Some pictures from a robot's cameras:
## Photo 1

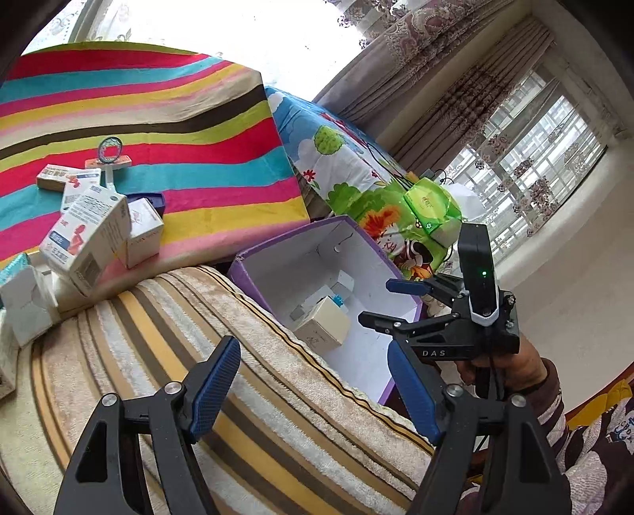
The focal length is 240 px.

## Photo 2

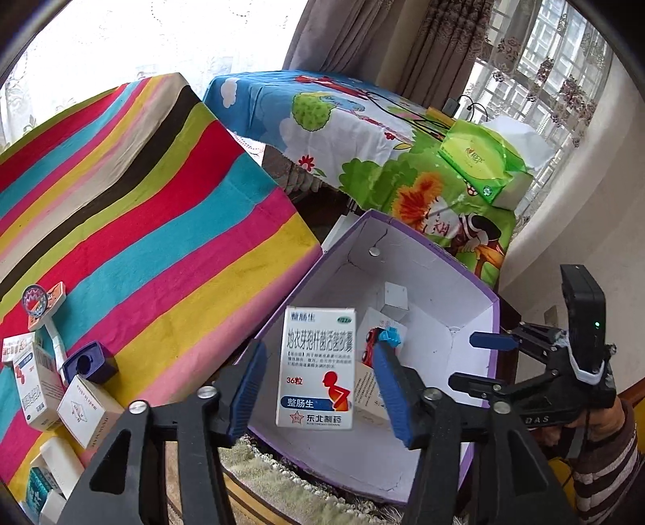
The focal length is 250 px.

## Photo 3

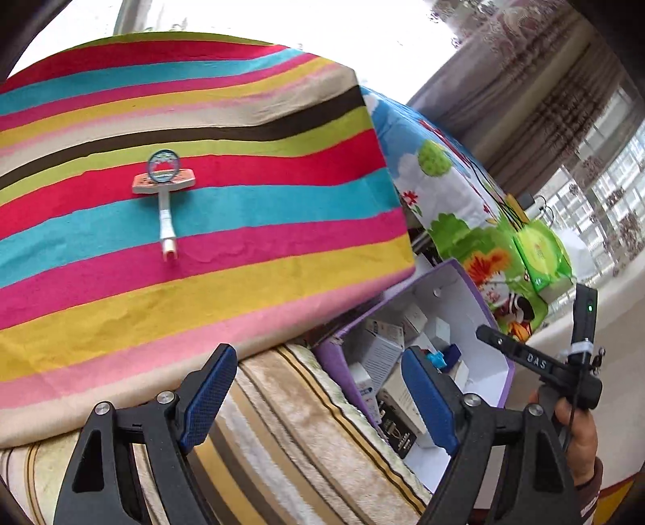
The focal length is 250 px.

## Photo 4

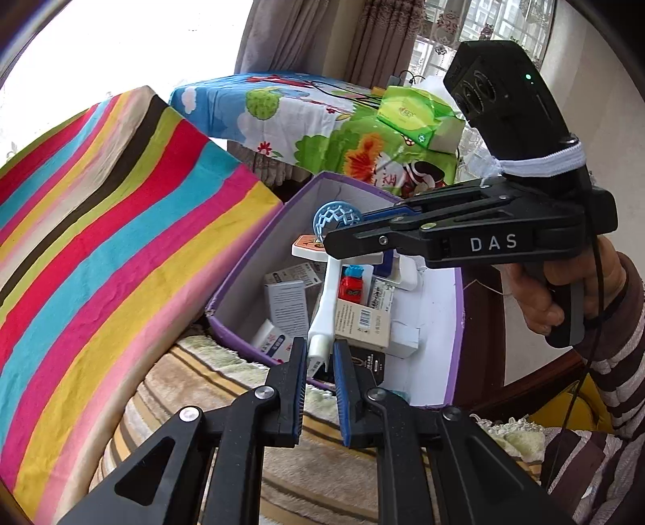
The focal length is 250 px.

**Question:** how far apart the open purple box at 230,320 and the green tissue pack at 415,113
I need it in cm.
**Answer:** about 40.6 centimetres

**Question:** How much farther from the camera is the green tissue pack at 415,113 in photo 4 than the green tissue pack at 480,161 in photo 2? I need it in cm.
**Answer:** 5.0 centimetres

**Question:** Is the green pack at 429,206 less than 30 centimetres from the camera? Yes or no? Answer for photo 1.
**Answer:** no

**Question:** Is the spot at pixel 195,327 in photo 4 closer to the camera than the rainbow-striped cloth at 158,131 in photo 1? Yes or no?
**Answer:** yes

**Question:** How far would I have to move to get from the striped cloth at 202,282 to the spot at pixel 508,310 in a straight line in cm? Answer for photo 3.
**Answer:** about 48.9 centimetres

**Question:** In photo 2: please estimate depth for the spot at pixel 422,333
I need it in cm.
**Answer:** about 37.1 centimetres

